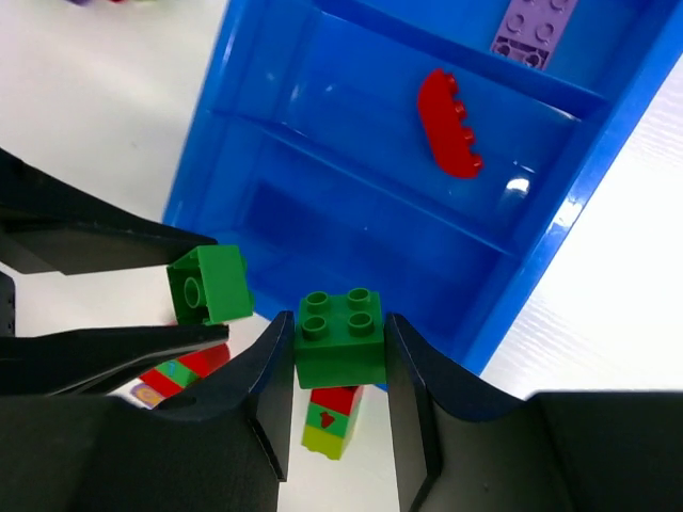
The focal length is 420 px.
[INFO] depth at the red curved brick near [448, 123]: 235 mm
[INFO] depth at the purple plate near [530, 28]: 223 mm
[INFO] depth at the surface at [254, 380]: 87 mm
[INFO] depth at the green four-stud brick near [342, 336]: 142 mm
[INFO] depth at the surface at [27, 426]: 32 mm
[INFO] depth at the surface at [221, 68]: 219 mm
